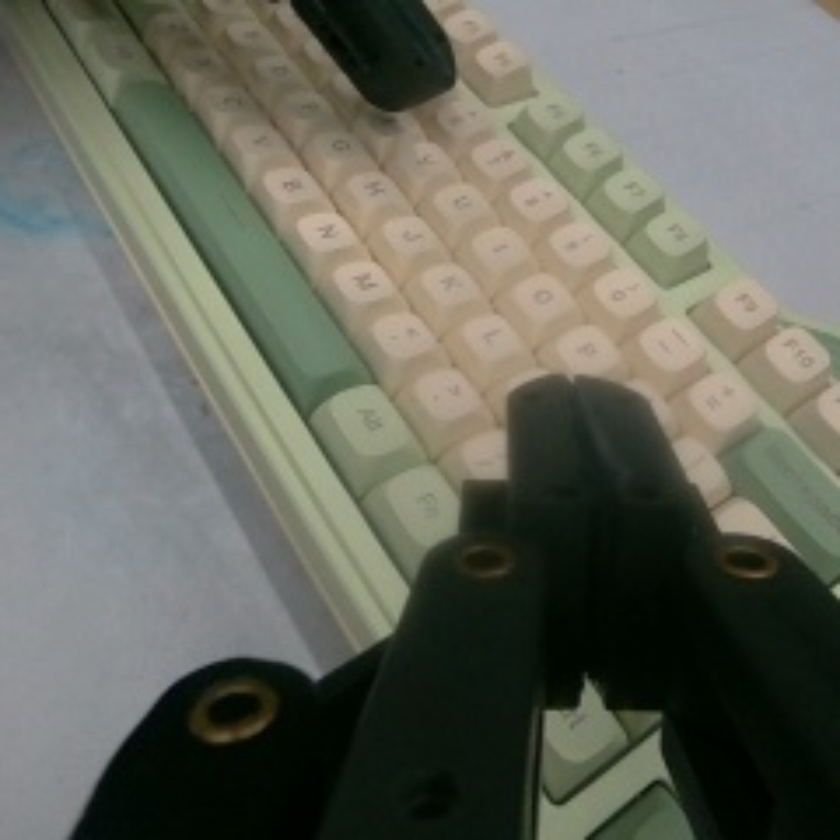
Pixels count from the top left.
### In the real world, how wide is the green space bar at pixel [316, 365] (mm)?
Somewhere near 16 millimetres.

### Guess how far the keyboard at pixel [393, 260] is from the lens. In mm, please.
It's about 194 millimetres away.

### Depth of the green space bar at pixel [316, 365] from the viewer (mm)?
The depth is 169 millimetres.

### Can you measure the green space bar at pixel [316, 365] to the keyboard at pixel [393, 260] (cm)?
4.0 centimetres or so.

